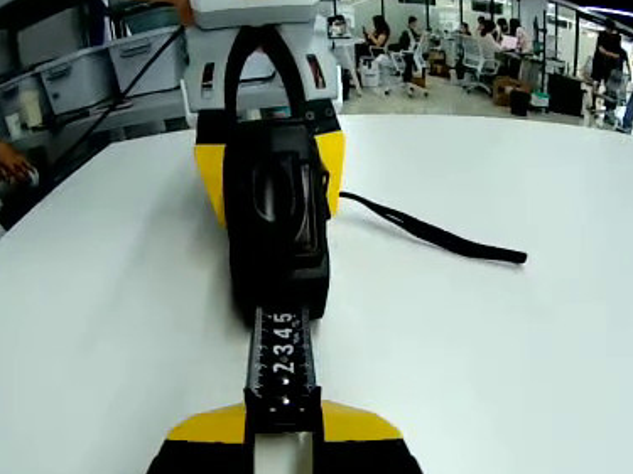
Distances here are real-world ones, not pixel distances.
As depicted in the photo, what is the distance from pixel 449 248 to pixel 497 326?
2.63 inches

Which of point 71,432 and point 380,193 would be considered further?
point 380,193

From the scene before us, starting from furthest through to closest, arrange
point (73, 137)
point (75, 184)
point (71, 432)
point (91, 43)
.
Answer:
point (91, 43) > point (73, 137) > point (75, 184) > point (71, 432)

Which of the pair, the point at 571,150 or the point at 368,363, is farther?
the point at 571,150

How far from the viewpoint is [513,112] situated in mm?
3593

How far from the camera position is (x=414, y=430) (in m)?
0.12

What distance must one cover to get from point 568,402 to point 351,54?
457.0 centimetres

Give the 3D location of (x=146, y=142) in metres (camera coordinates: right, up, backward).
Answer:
(-0.253, 0.143, -0.479)

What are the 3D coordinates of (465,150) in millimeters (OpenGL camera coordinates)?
(171, 97, -375)

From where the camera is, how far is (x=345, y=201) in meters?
0.28

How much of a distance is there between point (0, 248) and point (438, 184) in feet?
1.37

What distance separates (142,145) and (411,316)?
455mm

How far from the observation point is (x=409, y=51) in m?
4.00

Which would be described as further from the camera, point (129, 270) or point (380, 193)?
point (380, 193)

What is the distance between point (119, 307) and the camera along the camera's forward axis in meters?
0.18

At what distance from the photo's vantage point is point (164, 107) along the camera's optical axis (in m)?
0.94

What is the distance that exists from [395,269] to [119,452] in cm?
17.3

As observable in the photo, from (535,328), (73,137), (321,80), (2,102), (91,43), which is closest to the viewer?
(535,328)

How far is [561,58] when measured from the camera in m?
4.01

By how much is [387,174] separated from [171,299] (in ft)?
0.71

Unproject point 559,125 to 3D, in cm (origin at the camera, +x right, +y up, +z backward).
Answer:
(43.9, 19.6, -50.9)

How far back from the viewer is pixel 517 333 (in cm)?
15.6

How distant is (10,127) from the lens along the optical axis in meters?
1.02
